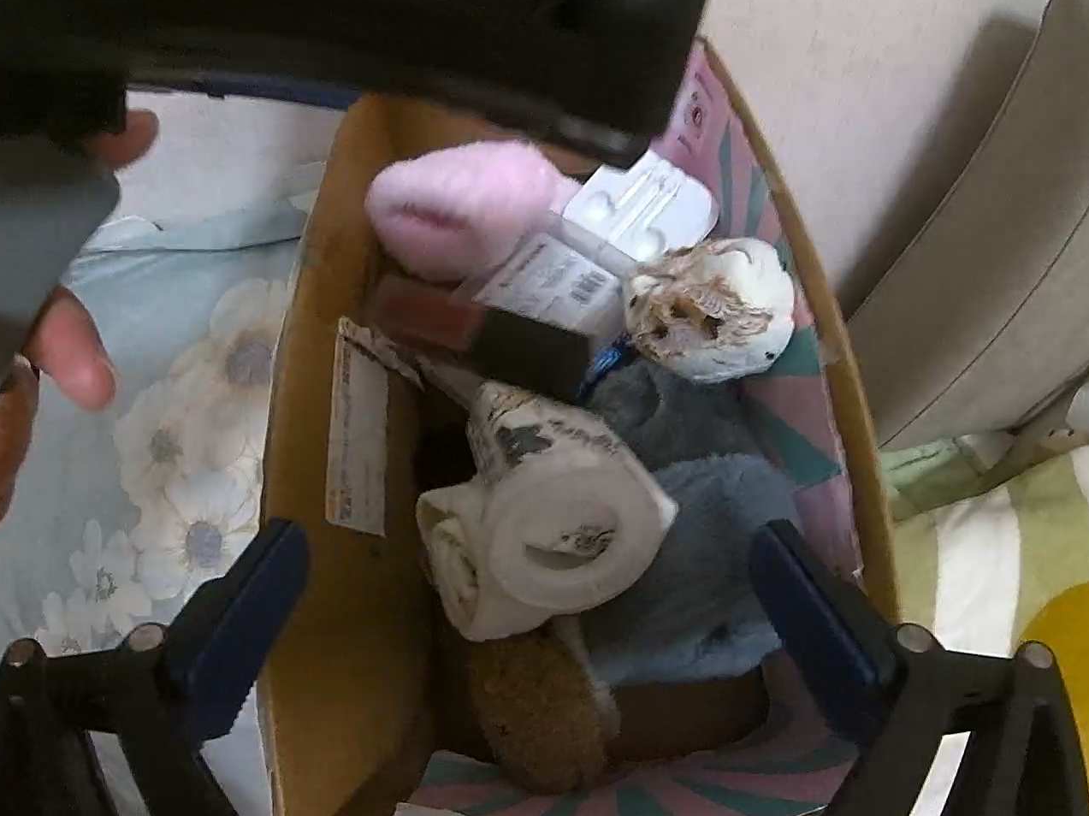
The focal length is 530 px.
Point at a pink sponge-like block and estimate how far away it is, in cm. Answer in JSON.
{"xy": [447, 213], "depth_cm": 18.7}
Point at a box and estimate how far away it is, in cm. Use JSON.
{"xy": [347, 711], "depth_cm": 12.3}
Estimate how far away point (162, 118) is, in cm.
22.4
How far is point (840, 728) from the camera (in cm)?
6.1
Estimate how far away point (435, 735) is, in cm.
16.5
